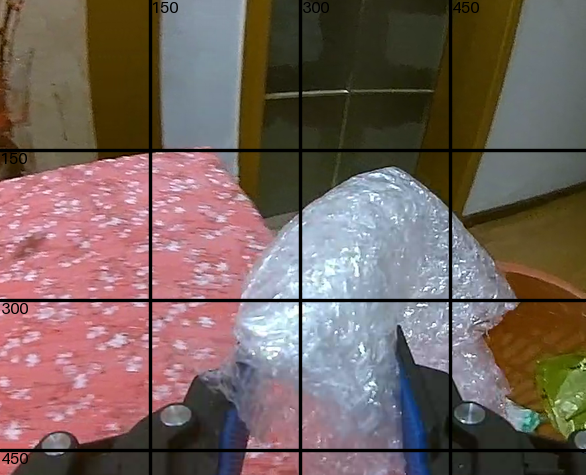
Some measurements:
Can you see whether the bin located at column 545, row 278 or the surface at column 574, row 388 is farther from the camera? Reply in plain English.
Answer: I'd go with the bin located at column 545, row 278.
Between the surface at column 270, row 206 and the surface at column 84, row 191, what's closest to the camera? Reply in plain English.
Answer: the surface at column 84, row 191
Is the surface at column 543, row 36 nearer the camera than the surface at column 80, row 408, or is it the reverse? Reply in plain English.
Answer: The surface at column 80, row 408 sits closer.
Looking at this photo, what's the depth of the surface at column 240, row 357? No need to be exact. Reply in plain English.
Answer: It's 95 millimeters away.
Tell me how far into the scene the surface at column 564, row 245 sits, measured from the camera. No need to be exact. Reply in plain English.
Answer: I'd estimate 1789 millimeters.
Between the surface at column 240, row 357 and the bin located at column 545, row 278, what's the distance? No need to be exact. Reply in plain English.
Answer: Roughly 378 millimeters.
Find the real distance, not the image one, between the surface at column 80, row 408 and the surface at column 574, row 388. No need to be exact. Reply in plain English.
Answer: I'd say 262 millimeters.
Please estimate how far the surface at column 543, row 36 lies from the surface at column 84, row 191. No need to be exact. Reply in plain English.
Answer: approx 1741 millimeters
